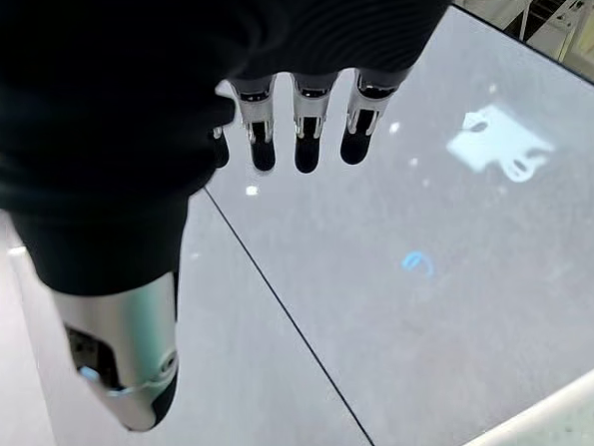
Question: Quick one: the surface at x=251, y=247 or the surface at x=207, y=181, which is farther out from the camera? Answer in a sentence.
Answer: The surface at x=251, y=247 is further away.

Question: please estimate depth for the surface at x=350, y=9
Measure in inches. Tell me briefly.
Answer: Maybe 2.8 inches.

Question: distance camera the surface at x=378, y=28
Measure in inches. Tell me briefly.
Answer: Around 3.1 inches.

Question: Need depth of the surface at x=397, y=75 from the camera. Measure in inches. Tell me briefly.
Answer: Estimated at 4.1 inches.

Question: Are the camera and the surface at x=350, y=34 less than 2 inches apart? True or false?
Answer: False

Question: How much distance lies between the surface at x=397, y=75 and the surface at x=251, y=247, point to point, in inches? Answer in a sentence.
Answer: That's roughly 19.8 inches.

Question: What is the depth value of the surface at x=330, y=64, in inches? Answer in a sentence.
Answer: It's roughly 3.5 inches from the lens.

